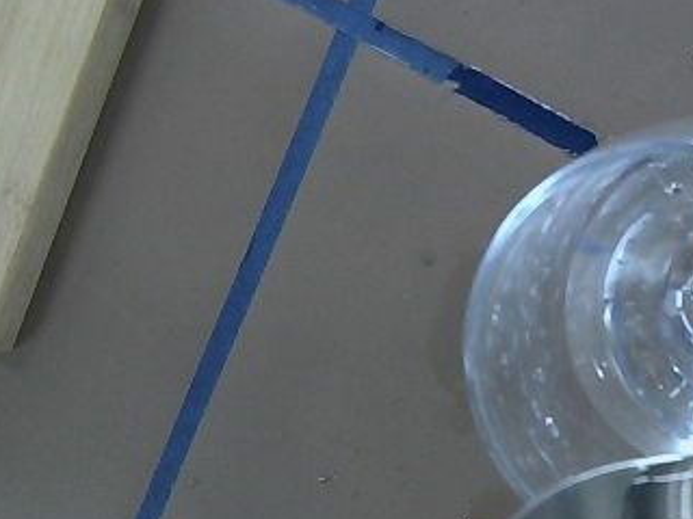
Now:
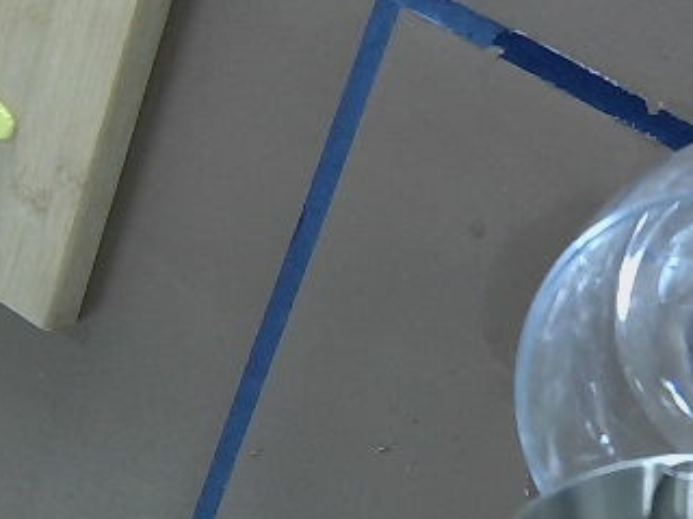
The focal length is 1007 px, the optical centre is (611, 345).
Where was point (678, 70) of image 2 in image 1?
[628, 106]
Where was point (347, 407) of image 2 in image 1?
[290, 437]
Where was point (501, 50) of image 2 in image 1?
[456, 85]
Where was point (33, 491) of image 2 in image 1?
out of view
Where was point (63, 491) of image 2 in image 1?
out of view
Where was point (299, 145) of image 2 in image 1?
[253, 174]
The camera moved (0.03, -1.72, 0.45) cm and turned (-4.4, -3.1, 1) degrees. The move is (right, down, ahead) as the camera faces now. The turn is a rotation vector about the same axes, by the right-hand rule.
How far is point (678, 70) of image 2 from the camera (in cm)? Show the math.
Same point in image 1: (628, 106)
Lens distortion: small
With the camera's turn undone = (628, 106) rotated by (4.4, 3.1, -1) degrees = (679, 21)
Disparity in y = 21 - 70 = -49 px
Pixels from centre = 21 - 345 = -324 px
Depth = (focal length * move down - pixels from centre * move ahead) / disparity = (1007 * (-1.72) - (-324) * 0.45) / (-49) = (-1732.04 - (-145.8)) / (-49) = -1586.24 / (-49) = 32.4 cm
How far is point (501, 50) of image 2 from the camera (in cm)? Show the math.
Same point in image 1: (456, 85)
Lens distortion: small
With the camera's turn undone = (456, 85) rotated by (4.4, 3.1, -1) degrees = (503, 5)
Disparity in y = 5 - 50 = -45 px
Pixels from centre = 5 - 345 = -340 px
Depth = (focal length * move down - pixels from centre * move ahead) / disparity = (1007 * (-1.72) - (-340) * 0.45) / (-45) = (-1732.04 - (-153)) / (-45) = -1579.04 / (-45) = 35.1 cm
